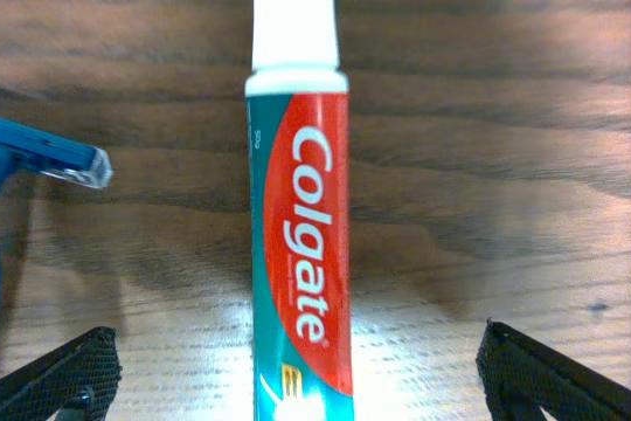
In the wrist camera image, the vertical offset of the blue razor from the gripper's pointing line is 1.9 inches up.
Measured from the camera, the blue razor is 3.1 inches away.
Horizontally, the blue razor is offset from the gripper to the left.
